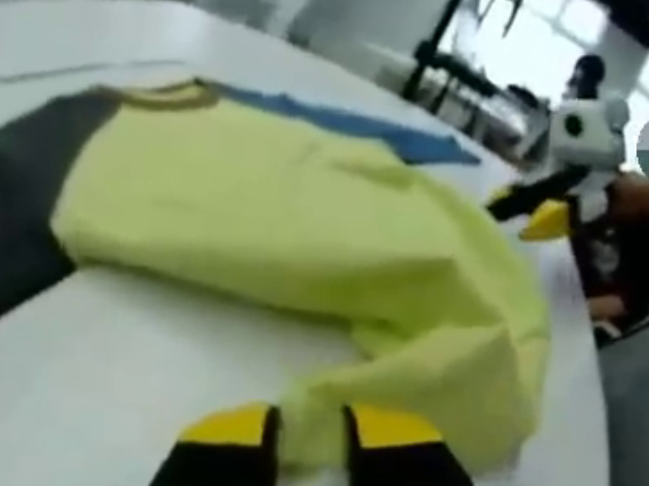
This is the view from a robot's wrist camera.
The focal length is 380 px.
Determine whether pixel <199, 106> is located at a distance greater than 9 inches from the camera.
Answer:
yes
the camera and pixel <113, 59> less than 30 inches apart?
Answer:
yes
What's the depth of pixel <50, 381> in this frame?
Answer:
About 3.9 inches.
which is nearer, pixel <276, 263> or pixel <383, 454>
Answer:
Pixel <383, 454>.
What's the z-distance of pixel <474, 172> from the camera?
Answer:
It's roughly 20.9 inches from the lens.
